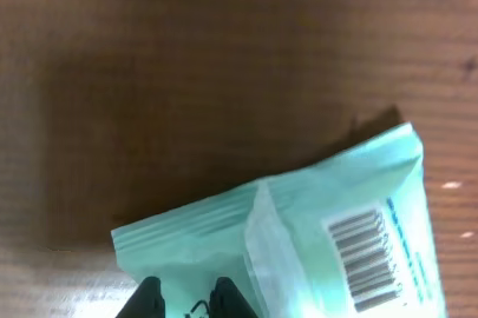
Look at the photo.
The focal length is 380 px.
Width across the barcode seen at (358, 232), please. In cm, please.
1.5
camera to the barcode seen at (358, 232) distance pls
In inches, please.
4.3
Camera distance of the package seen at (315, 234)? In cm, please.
10.8
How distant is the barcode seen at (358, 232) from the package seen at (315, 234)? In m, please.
0.012
